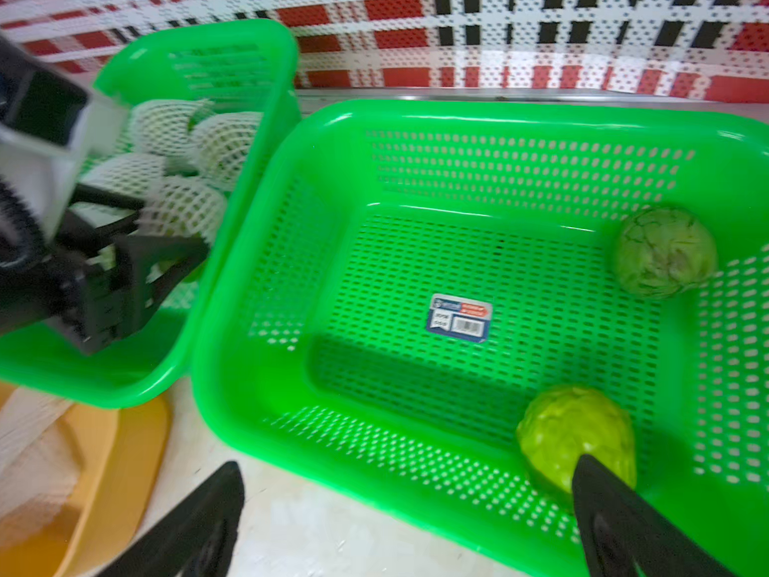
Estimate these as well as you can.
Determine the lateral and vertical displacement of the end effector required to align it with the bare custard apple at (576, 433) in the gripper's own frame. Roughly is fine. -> The alignment correction needed for the bare custard apple at (576, 433) in the tool frame is 102 mm to the right and 70 mm down.
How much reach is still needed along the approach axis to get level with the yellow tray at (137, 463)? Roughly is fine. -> For the fingertips to be even with the yellow tray at (137, 463), the arm must advance 138 mm.
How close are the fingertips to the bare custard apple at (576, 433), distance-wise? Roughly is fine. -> From the end effector fingertips to the bare custard apple at (576, 433) it is 147 mm.
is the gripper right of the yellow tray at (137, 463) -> Yes
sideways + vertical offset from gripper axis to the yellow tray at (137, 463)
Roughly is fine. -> To center the yellow tray at (137, 463) on the tool axis, the gripper moves 237 mm to the left and 171 mm down.
